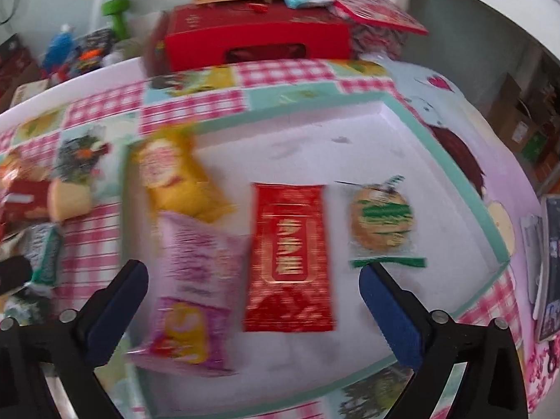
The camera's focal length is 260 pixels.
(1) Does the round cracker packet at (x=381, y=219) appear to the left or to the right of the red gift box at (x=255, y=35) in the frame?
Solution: right
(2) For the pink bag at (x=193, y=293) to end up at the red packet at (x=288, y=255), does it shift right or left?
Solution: right
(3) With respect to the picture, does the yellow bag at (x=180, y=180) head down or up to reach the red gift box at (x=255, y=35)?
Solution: up
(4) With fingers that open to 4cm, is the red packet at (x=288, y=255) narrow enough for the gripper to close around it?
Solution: no
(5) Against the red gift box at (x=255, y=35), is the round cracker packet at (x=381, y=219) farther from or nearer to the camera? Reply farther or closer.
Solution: closer
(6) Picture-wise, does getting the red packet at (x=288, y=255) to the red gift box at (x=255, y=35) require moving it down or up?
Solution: up
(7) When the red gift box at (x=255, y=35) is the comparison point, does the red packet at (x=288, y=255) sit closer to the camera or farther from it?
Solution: closer
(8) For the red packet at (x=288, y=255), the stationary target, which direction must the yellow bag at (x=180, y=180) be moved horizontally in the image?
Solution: right
